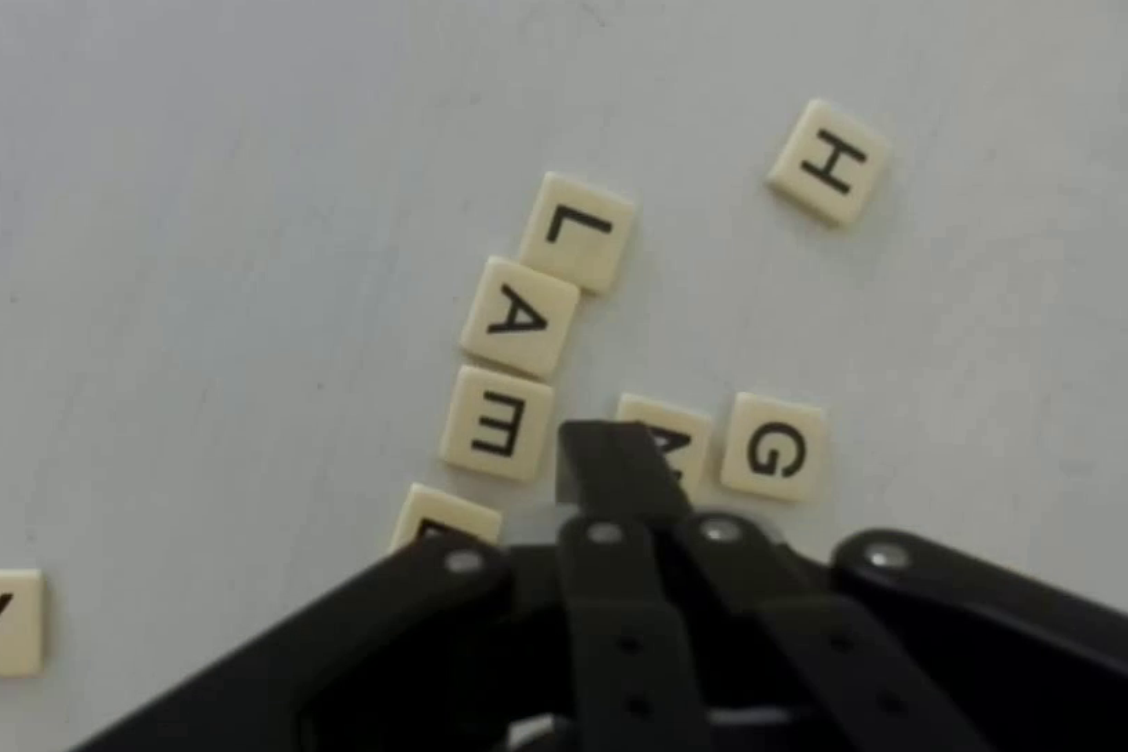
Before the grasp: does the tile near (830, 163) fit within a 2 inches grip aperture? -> Yes.
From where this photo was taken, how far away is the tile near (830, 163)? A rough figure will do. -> Approximately 8 inches.
